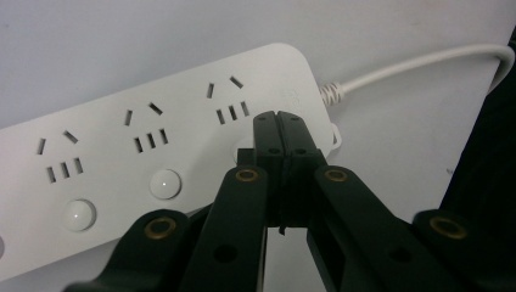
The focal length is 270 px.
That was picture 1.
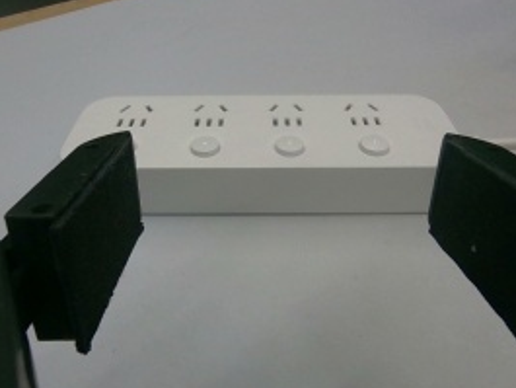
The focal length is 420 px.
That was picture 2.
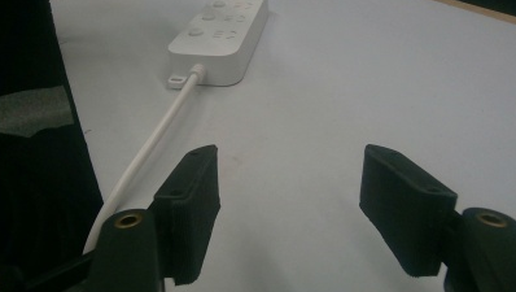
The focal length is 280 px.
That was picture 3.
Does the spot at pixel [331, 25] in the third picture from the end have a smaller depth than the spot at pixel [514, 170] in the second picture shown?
no

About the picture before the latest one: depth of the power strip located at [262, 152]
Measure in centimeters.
20.9

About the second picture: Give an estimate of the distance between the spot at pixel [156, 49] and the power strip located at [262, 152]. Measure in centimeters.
22.1

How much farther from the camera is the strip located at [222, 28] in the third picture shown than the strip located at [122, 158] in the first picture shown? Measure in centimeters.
16.2

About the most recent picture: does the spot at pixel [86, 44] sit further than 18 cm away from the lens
yes

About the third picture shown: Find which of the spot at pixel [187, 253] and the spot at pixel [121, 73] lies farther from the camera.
spot at pixel [121, 73]

